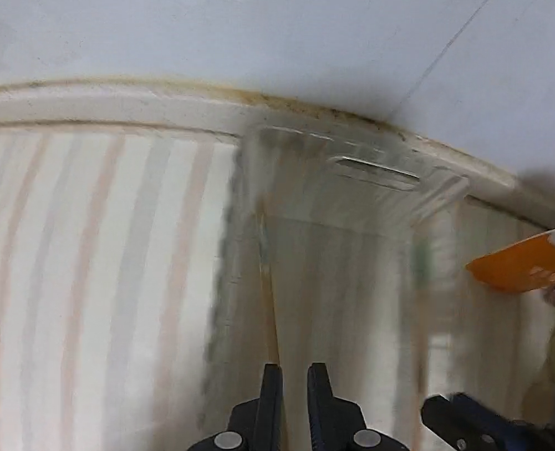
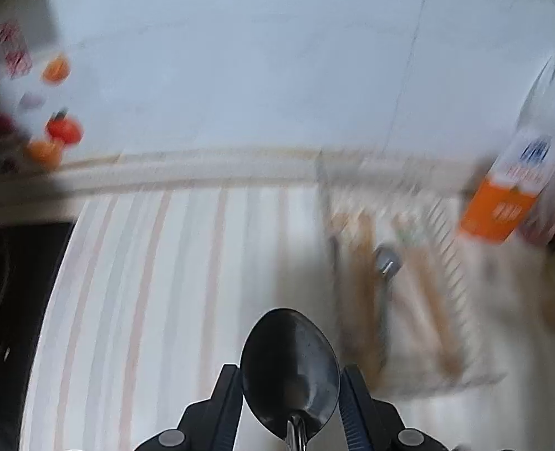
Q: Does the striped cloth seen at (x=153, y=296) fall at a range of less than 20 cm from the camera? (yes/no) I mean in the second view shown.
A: no
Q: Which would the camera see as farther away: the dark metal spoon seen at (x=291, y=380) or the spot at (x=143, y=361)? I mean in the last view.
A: the spot at (x=143, y=361)
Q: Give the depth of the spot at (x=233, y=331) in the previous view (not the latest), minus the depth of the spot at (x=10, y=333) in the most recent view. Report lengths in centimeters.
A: -8.7 cm
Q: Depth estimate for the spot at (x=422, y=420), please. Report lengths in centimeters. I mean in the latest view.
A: 27.7 cm
